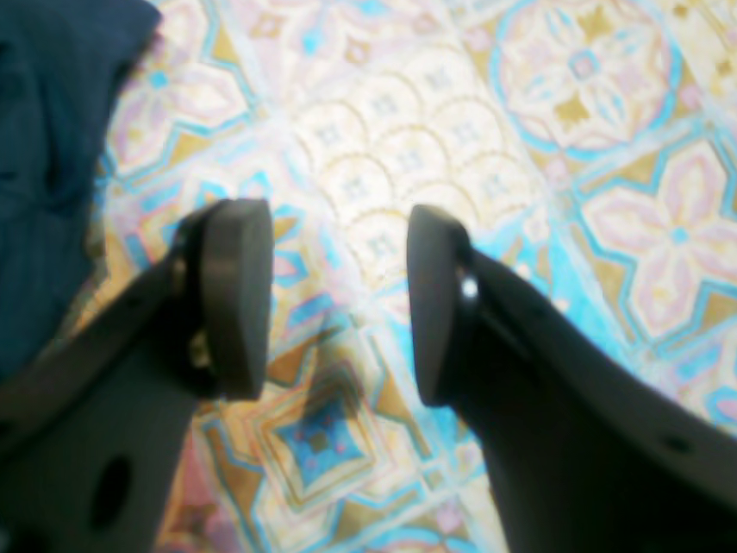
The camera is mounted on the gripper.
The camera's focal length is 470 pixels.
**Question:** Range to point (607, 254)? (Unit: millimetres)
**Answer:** 219 mm.

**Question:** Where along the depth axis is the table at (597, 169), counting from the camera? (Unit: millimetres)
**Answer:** 222 mm.

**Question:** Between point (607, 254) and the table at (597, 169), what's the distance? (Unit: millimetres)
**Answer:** 39 mm.

